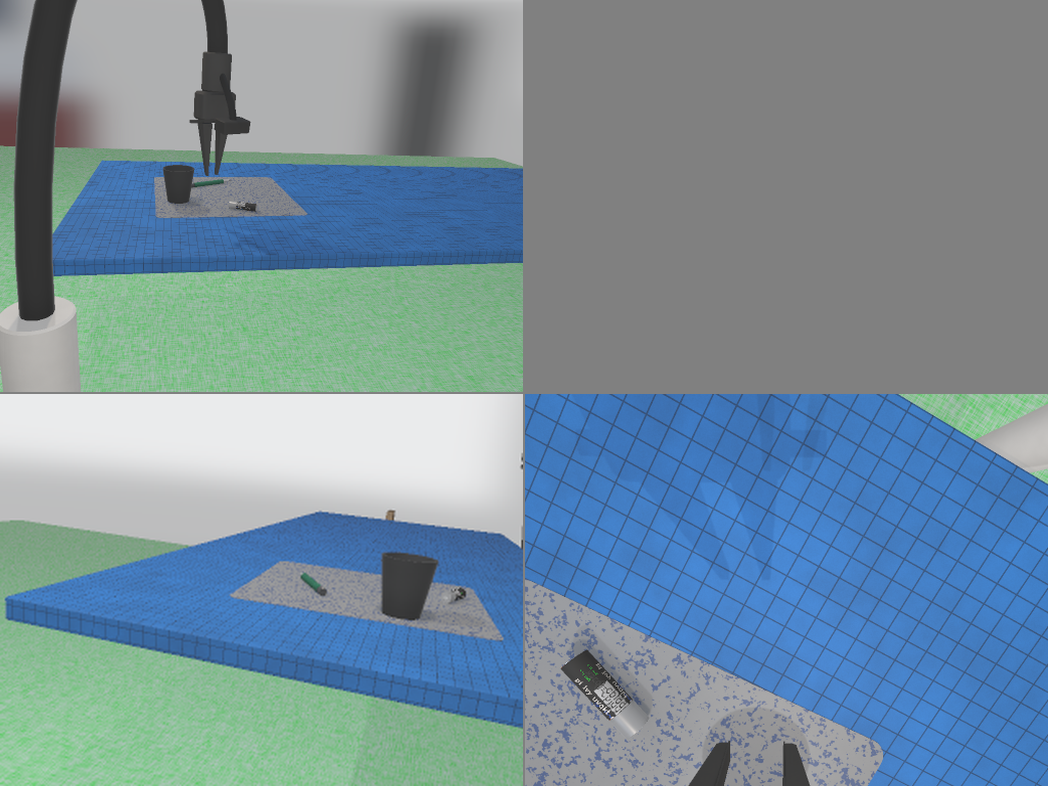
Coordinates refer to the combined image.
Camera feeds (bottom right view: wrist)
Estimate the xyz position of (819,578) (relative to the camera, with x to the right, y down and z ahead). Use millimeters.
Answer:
(23, -8, 206)

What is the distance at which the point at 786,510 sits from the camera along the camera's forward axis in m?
0.198

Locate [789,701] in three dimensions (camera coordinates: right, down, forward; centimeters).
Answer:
(0.2, 8.0, 22.3)

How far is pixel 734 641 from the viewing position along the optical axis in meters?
0.214

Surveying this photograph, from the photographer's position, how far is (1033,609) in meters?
0.211

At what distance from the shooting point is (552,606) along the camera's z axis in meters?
0.209

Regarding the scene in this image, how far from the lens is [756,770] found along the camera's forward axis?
0.233m

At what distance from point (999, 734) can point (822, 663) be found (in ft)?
0.466

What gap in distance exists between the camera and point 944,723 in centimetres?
22.7

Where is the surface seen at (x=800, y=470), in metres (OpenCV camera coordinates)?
(0.009, -0.077, 0.193)

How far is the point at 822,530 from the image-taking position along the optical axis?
20.0 cm

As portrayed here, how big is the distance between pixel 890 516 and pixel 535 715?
0.290 m

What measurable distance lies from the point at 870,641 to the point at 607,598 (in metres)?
0.185

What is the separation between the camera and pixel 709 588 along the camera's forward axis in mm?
207

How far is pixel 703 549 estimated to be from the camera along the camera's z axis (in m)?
0.202
